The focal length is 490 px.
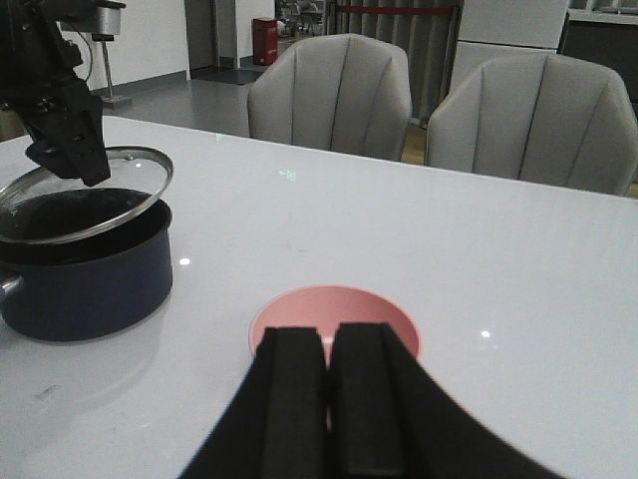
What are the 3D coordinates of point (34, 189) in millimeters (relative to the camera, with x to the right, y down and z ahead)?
(-262, -36, 460)

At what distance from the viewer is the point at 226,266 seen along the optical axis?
573 mm

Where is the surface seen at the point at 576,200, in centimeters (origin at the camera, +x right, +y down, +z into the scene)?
(42.0, -4.5, 79.9)

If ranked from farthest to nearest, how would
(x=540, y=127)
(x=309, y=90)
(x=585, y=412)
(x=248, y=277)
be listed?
1. (x=309, y=90)
2. (x=540, y=127)
3. (x=248, y=277)
4. (x=585, y=412)

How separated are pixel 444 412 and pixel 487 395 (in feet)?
1.22

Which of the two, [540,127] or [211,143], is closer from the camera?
[211,143]

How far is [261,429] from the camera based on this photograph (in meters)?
0.08

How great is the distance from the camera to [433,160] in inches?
48.93

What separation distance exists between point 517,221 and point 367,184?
0.793 feet

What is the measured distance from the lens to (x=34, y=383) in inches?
15.86

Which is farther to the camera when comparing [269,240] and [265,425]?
[269,240]

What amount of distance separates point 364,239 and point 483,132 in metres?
0.75

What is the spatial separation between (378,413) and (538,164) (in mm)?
1286

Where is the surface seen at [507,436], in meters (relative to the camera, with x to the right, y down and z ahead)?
(0.146, 0.159, 0.377)

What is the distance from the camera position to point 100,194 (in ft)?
1.52

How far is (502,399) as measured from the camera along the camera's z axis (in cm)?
40.9

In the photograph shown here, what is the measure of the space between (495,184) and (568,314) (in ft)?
1.22

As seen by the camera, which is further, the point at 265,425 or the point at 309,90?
the point at 309,90

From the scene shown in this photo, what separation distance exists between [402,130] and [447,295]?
811mm

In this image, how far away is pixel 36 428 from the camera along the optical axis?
1.195ft

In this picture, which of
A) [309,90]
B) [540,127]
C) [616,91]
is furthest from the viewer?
[309,90]

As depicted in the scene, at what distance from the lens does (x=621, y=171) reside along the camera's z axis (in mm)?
1086

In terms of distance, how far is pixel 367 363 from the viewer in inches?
3.86
